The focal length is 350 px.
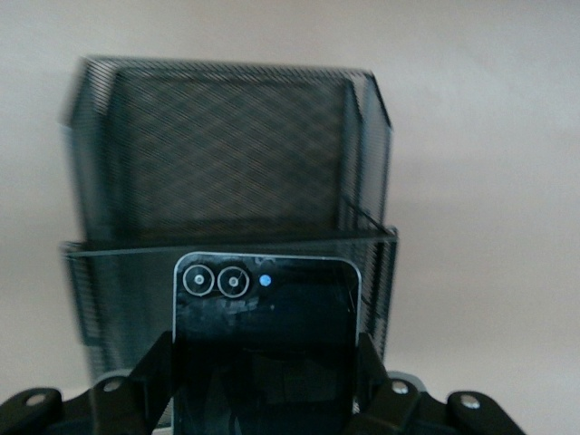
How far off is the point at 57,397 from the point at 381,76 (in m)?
0.40

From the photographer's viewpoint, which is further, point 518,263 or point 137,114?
point 518,263

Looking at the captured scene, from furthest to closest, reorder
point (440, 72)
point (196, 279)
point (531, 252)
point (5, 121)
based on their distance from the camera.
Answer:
point (531, 252)
point (440, 72)
point (5, 121)
point (196, 279)

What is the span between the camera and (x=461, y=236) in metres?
0.48

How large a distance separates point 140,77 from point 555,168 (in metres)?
0.53

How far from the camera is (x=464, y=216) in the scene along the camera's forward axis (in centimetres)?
46.8

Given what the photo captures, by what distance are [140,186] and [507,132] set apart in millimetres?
452

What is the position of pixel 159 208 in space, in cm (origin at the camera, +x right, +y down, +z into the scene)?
(-14.9, -1.1, 39.1)

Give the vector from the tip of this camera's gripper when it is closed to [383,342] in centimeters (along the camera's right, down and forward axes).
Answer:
(9.5, 5.3, 15.6)

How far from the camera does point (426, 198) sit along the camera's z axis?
450 millimetres

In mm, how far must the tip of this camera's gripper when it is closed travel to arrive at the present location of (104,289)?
192

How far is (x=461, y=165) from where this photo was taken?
1.461 feet

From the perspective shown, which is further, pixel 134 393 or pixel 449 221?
pixel 449 221

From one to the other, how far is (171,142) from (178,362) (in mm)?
285

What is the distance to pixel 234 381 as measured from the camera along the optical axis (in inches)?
5.38

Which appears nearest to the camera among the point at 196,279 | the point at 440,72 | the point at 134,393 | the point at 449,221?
the point at 134,393

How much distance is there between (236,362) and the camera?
0.448 ft

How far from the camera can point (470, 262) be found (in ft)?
1.61

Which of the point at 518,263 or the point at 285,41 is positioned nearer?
the point at 285,41

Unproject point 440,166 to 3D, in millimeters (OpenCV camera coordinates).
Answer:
(187, -66, 440)

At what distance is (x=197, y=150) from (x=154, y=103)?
0.06 m

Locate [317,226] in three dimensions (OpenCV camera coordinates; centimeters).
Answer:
(3.1, 0.9, 43.4)

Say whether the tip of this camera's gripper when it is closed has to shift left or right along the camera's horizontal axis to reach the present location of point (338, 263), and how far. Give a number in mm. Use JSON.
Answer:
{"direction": "right", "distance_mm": 29}

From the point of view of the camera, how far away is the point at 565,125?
0.46m

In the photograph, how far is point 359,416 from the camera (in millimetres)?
90

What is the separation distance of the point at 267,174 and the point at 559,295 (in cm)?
49.8

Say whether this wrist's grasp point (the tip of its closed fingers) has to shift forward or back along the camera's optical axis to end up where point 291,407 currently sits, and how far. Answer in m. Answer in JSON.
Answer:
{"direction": "back", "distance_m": 0.027}
